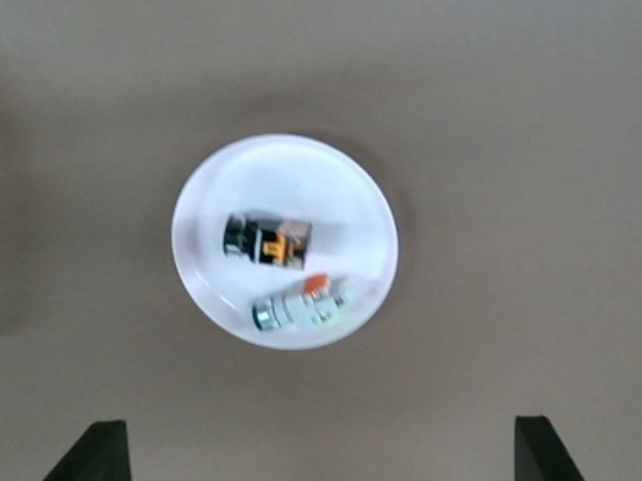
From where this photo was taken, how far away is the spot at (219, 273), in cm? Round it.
About 57 centimeters.
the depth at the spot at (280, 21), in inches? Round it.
About 19 inches.
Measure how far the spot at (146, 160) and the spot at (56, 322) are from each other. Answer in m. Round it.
About 0.18 meters.
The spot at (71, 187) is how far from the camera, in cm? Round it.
About 56 centimeters.
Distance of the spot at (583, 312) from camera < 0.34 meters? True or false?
False.
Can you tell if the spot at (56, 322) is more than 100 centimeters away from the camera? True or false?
False.
